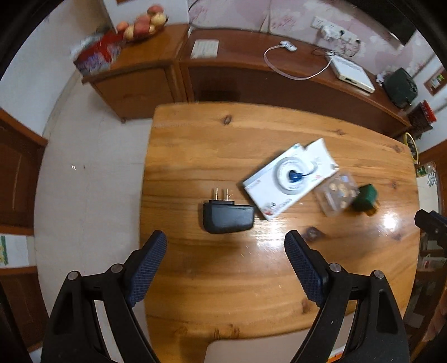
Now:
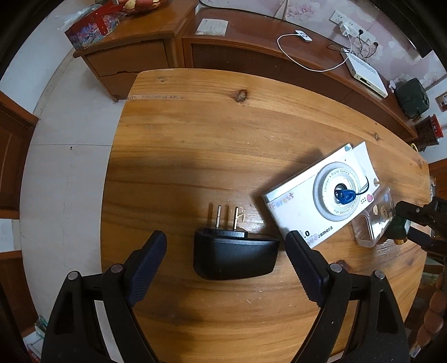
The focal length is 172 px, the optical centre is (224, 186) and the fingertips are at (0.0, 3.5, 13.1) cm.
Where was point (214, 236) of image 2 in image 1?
[212, 204]
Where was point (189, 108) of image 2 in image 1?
[194, 131]
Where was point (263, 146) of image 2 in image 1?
[244, 152]
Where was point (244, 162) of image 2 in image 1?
[232, 162]
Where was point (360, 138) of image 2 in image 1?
[321, 136]
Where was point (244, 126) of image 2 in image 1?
[230, 140]
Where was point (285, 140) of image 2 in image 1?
[259, 146]
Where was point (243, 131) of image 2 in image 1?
[230, 143]
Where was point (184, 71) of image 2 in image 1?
[188, 105]
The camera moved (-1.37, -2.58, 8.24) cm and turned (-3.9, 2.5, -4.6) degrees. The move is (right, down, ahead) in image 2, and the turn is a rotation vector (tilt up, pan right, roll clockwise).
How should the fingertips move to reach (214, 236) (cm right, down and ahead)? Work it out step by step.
Match in image 1: (212, 204)
Lens distortion: small
Without the rotation = (212, 204) rotated by (3.9, -2.5, 4.6) degrees = (204, 191)
Parallax in y = 191 - 236 = -45 px
Pixels from centre = 191 - 186 = 5 px
Depth = (focal length * move down - pixels from centre * move ahead) / parallax = (172 * (-2.58) - 5 * 8.24) / (-45) = (-443.76 - 41.2) / (-45) = -484.96 / (-45) = 10.8 cm
Right of the camera = (x - centre x) * depth / focal length = (214 - 224) * 10.8 / 172 = -0.6 cm
Down from the camera = (y - centre y) * depth / focal length = (236 - 186) * 10.8 / 172 = 3.1 cm
From the fingertips = (right, down, depth) - fingertips = (-0.6, 3.1, 10.8) - (0.0, 3.5, 13.1) = (-0.6, -0.4, -2.3) cm
Between the fingers? yes
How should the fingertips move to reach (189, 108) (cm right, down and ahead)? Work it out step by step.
Match in image 1: (194, 131)
Lens distortion: small
Without the rotation = (194, 131) rotated by (3.9, -2.5, 4.6) degrees = (191, 115)
Parallax in y = 115 - 108 = 7 px, too small to triangulate
Depth by eye ≈ 13.8 cm
Right of the camera ≈ -3.0 cm
Down from the camera ≈ -6.9 cm
From the fingertips = (right, down, depth) - fingertips = (-3.0, -6.9, 13.8) - (0.0, 3.5, 13.1) = (-3.0, -10.4, 0.7) cm
Between the fingers? no
